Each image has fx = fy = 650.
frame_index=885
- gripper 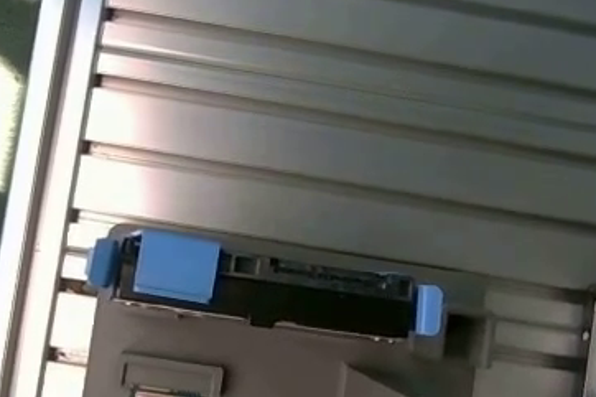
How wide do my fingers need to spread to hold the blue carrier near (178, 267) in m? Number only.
0.024
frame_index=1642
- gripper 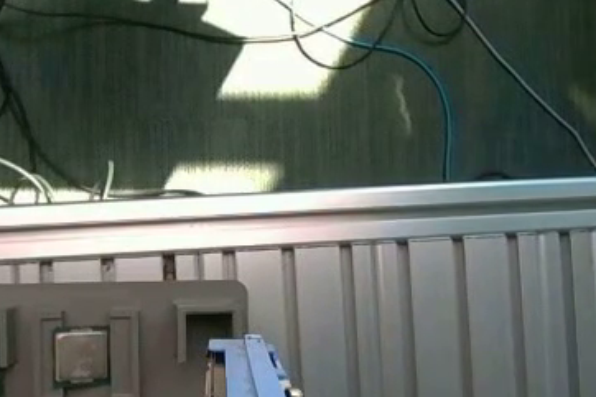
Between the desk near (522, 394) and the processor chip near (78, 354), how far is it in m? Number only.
0.305
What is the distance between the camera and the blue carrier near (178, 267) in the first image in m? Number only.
0.215
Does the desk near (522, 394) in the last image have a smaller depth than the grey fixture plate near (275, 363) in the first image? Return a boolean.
false
